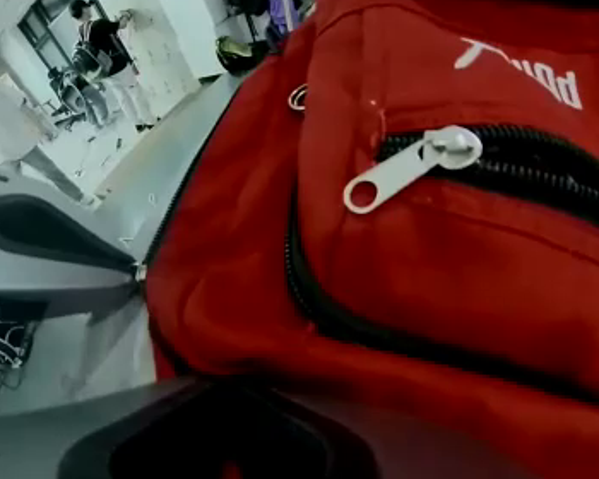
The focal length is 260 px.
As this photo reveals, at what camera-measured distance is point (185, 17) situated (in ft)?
6.218

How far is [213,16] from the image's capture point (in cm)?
189.5

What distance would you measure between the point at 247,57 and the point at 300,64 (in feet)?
8.557

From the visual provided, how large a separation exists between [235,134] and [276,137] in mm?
27

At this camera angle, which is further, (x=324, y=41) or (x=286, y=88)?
(x=286, y=88)

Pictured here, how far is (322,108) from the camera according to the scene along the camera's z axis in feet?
0.404

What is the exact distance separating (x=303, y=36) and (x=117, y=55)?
115.32 inches

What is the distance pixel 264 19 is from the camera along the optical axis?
6.141ft

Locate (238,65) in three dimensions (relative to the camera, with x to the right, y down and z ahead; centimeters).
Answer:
(-51.0, -172.2, 224.2)

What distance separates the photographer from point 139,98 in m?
2.269

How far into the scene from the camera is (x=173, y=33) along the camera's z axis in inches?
80.57

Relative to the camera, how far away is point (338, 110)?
0.390 feet

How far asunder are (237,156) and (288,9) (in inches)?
93.58

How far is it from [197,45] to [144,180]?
1.647m

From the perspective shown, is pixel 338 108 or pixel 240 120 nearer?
pixel 338 108

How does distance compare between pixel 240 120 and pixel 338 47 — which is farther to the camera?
pixel 240 120

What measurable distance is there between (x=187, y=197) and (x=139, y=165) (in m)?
2.187

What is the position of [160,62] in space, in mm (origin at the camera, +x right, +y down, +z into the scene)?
(-1463, -2078, 2334)

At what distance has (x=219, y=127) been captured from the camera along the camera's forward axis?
16.4cm

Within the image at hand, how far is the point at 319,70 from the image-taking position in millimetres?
133

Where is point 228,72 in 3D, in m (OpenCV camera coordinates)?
(-0.644, -1.738, 2.348)
